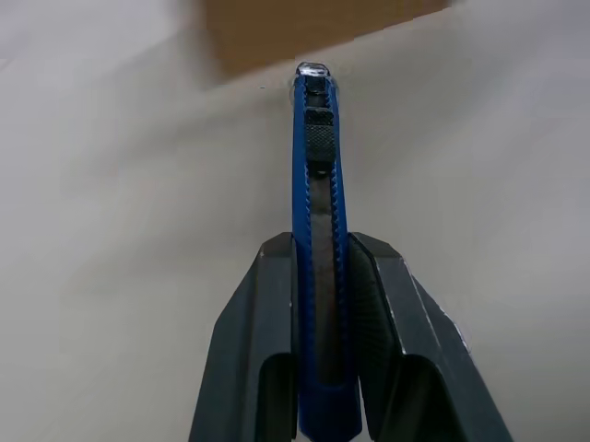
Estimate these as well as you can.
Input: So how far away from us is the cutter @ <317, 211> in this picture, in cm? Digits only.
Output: 9.4
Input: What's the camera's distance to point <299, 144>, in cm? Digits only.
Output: 10.8
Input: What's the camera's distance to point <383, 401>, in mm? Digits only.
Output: 62
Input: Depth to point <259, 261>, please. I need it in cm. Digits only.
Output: 7.6
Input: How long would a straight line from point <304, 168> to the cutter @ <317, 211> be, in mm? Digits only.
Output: 15
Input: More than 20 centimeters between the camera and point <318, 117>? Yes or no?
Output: no
